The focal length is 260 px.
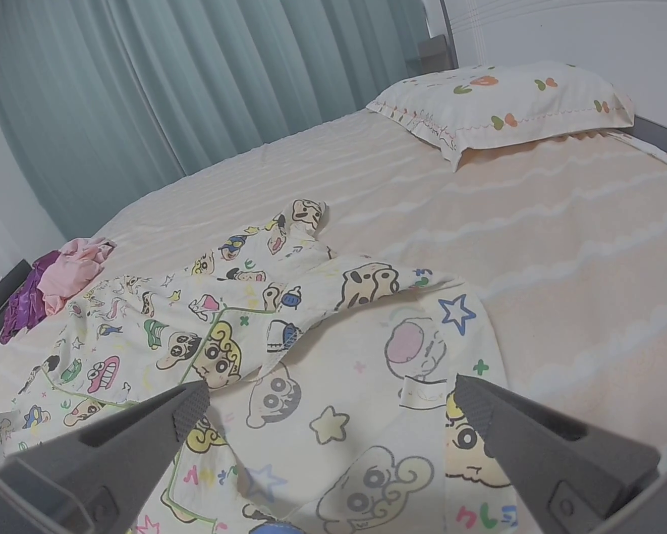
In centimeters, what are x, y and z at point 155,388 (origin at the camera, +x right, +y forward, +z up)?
(-14.6, 17.8, -10.2)

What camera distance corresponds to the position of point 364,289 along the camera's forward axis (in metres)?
0.166

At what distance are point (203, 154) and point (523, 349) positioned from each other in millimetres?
1764

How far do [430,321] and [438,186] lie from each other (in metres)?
0.215

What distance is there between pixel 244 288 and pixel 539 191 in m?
0.327

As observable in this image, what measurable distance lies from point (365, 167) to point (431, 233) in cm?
24.7

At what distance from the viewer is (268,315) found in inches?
7.52

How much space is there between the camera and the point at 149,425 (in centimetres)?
5.3

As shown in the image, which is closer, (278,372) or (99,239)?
(278,372)

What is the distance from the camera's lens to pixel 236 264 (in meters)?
0.286

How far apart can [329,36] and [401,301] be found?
1515mm

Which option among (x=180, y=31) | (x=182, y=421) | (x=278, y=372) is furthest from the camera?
(x=180, y=31)

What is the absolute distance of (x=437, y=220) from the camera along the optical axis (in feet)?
0.829

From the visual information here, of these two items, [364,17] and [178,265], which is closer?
[178,265]

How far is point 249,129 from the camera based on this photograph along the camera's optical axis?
4.454 feet

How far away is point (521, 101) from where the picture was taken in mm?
303

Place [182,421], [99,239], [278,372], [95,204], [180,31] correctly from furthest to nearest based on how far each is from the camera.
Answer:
[95,204], [180,31], [99,239], [278,372], [182,421]

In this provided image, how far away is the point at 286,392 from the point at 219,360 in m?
0.055

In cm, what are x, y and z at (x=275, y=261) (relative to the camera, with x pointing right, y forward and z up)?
(-5.5, 24.6, 0.5)

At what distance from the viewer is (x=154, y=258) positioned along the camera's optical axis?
43.4 cm

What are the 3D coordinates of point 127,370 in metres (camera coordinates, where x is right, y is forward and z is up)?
(-0.206, 0.208, -0.106)

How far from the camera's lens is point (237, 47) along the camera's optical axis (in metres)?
1.063

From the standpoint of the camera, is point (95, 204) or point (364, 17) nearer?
point (364, 17)
